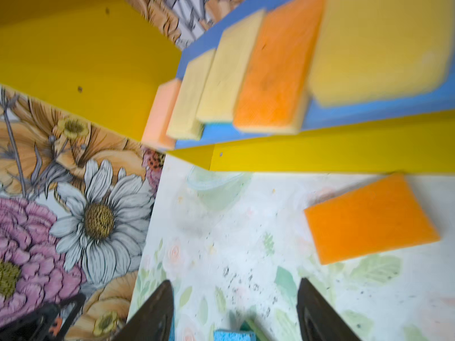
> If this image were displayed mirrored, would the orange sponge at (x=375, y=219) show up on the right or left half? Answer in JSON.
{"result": "left"}
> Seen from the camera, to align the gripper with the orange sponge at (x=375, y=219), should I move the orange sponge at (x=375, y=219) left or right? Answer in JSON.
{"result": "left"}
